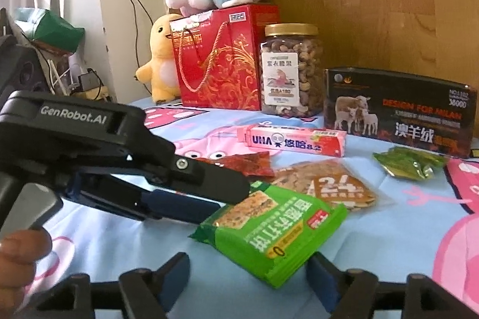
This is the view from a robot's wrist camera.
Q: What's the long pink candy box at pixel (308, 140)'s width? Round it.
A: 1 inch wide.
Q: How far back from the lens is the nut jar at pixel (291, 49)? Round it.
A: Roughly 15 inches from the viewpoint.
Q: Measure the orange-red snack packet at pixel (251, 164) to the long pink candy box at pixel (308, 140), straight line. Round it.
A: Best guess: 3 inches.
